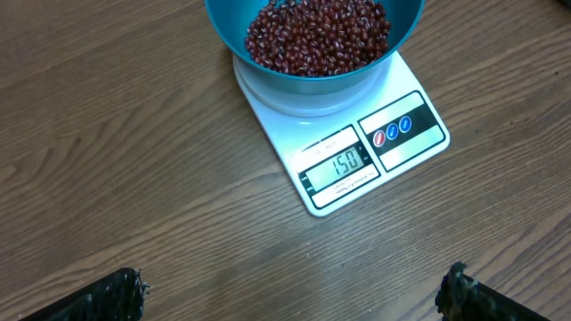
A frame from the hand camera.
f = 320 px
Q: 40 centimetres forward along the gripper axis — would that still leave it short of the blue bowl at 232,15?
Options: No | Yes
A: No
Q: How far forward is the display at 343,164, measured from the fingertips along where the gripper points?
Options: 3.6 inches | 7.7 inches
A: 7.7 inches
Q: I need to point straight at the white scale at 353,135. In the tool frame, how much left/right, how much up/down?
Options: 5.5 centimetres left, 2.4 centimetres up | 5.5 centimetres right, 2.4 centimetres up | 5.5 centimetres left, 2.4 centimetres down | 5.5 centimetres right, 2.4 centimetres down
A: 5.5 centimetres right, 2.4 centimetres down
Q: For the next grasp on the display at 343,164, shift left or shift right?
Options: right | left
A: right
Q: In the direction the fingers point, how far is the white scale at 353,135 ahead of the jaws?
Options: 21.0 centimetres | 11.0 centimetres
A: 21.0 centimetres
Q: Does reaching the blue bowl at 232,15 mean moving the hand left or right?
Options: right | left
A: left
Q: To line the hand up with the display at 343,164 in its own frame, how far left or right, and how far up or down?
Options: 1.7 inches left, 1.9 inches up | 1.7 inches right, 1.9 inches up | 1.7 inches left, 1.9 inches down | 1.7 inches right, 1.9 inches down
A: 1.7 inches right, 1.9 inches down
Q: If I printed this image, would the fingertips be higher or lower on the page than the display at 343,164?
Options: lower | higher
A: lower
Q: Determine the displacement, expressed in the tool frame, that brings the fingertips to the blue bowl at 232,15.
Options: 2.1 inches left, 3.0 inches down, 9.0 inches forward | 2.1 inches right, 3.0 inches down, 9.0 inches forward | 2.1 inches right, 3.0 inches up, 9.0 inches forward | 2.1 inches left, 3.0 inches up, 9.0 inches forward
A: 2.1 inches left, 3.0 inches up, 9.0 inches forward
